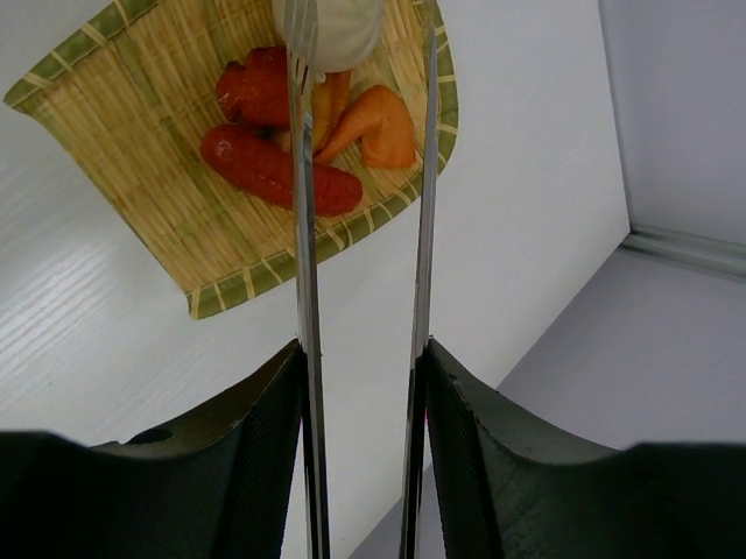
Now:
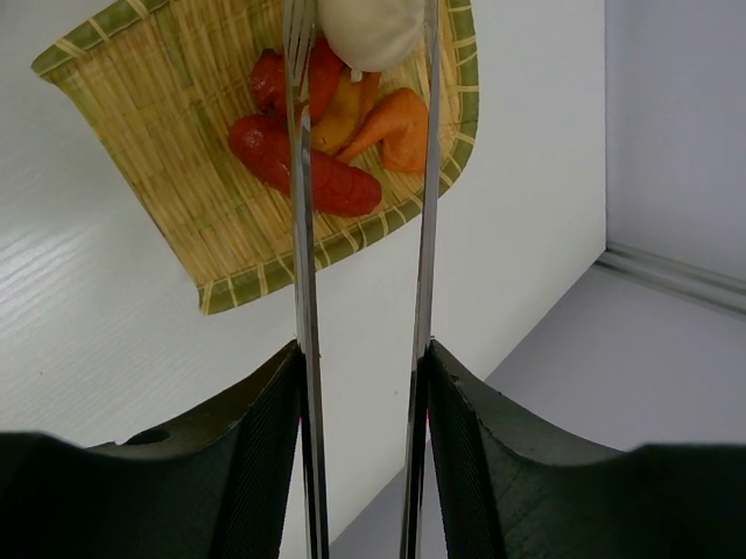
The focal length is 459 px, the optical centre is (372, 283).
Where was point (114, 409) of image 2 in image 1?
[123, 414]
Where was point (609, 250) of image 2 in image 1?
[634, 233]
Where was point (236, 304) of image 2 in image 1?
[224, 308]
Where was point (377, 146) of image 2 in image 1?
[357, 144]
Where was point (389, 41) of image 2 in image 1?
[344, 40]
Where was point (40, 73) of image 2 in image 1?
[12, 106]
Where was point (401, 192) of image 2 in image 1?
[386, 188]
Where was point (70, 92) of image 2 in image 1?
[42, 120]
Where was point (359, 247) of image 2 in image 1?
[345, 245]
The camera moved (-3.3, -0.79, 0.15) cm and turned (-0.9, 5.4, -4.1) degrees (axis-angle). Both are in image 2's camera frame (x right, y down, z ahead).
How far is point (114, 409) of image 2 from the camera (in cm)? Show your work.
Same point in image 1: (123, 414)
Lens distortion: small
Corrected for the turn = (123, 414) rotated by (0.9, -5.4, 4.1) degrees = (56, 393)
Disparity in x = 56 - 114 = -58 px
Pixels from centre = 56 - 372 = -316 px
Depth = (focal length × move right - pixels from centre × move ahead) / disparity = (459 × (-3.3) - (-316) × 0.15) / (-58) = (-1514.7 - (-47.4)) / (-58) = -1467.3 / (-58) = 25.3 cm
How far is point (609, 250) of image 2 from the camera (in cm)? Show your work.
Same point in image 1: (634, 233)
Lens distortion: small
Corrected for the turn = (634, 233) rotated by (0.9, -5.4, 4.1) degrees = (583, 245)
Disparity in x = 583 - 609 = -26 px
Pixels from centre = 583 - 372 = 211 px
Depth = (focal length × move right - pixels from centre × move ahead) / disparity = (459 × (-3.3) - 211 × 0.15) / (-26) = (-1514.7 - 31.65) / (-26) = -1546.35 / (-26) = 59.5 cm
